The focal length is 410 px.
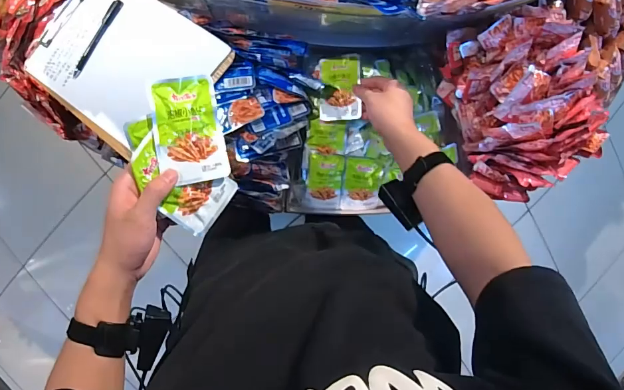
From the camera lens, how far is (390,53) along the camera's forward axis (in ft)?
2.235

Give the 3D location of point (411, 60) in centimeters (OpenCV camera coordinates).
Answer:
(17.9, -23.5, 67.9)

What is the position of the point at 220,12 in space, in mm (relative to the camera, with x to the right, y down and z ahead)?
(-134, -291, 591)

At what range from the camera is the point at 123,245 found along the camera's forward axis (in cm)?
35.2

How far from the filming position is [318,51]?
673 mm

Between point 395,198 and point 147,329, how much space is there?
0.341 m

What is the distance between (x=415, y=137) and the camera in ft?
1.637

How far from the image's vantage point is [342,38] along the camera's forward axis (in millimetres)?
625

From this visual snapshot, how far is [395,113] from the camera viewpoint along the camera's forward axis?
0.530 meters

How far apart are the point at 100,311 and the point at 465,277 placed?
0.371 m

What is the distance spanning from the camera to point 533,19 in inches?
20.82

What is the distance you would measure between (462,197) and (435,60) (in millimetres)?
351

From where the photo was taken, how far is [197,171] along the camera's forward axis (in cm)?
38.6

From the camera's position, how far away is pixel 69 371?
317 millimetres

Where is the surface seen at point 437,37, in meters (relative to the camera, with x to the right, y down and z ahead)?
(0.221, -0.266, 0.639)

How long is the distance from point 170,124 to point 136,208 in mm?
87
